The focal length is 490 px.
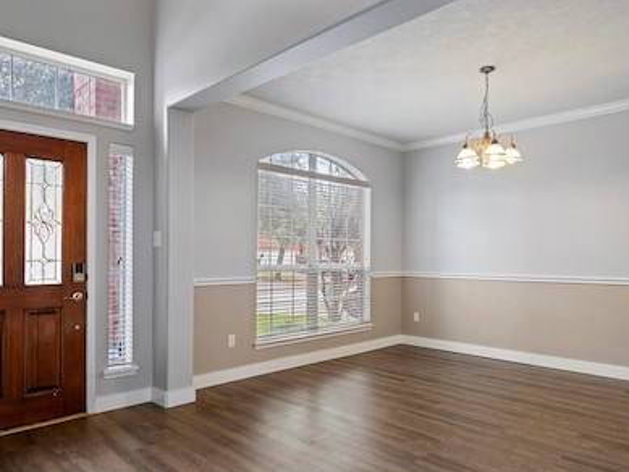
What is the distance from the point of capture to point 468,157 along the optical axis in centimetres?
404

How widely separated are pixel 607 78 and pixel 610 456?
3195mm

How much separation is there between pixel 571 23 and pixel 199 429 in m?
3.87

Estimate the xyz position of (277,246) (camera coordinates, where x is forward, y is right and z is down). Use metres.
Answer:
(5.40, -0.40, 0.12)

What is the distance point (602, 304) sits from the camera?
16.5 feet

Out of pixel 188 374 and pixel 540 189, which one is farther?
pixel 540 189

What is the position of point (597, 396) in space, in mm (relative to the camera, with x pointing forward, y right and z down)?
(4261, 2548, 1447)

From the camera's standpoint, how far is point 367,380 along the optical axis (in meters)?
4.87

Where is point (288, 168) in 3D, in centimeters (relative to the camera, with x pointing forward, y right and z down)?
(550, -28, -75)

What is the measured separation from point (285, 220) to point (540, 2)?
3286 millimetres

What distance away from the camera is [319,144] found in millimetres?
5825

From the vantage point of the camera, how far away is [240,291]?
16.4ft

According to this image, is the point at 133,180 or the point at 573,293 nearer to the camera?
the point at 133,180

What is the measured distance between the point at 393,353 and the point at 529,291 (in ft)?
5.98

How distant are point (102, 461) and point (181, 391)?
1115 mm

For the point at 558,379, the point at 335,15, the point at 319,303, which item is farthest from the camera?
the point at 319,303

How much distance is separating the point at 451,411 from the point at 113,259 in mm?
3019

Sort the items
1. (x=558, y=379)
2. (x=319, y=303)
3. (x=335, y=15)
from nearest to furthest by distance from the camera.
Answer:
1. (x=335, y=15)
2. (x=558, y=379)
3. (x=319, y=303)

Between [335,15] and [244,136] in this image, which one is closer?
[335,15]

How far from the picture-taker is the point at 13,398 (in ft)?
11.7

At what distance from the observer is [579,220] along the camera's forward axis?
5.22 m

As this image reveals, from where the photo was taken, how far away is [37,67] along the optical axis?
375cm

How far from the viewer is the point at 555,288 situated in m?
5.39
